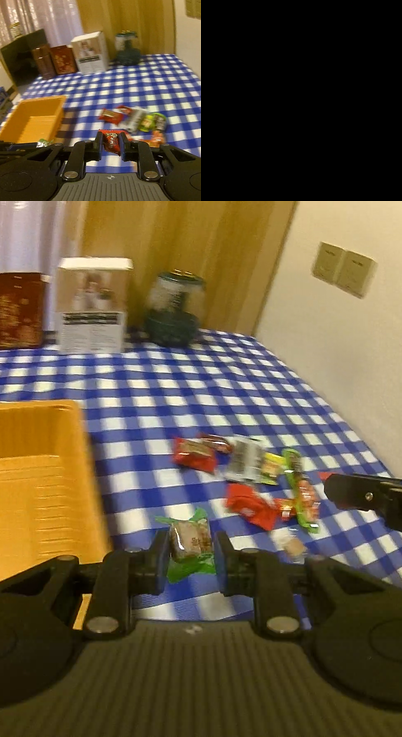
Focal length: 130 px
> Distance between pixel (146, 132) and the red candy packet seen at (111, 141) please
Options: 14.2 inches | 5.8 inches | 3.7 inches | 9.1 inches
9.1 inches
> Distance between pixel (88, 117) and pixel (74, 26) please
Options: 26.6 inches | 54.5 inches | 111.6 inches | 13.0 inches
54.5 inches
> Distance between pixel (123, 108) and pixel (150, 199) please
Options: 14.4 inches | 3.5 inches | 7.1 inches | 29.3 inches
14.4 inches
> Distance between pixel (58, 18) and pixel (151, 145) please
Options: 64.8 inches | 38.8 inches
64.8 inches
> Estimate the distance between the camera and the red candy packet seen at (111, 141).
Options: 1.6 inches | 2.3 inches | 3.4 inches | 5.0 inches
5.0 inches
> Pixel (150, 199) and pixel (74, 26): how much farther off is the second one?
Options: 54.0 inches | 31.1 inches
54.0 inches
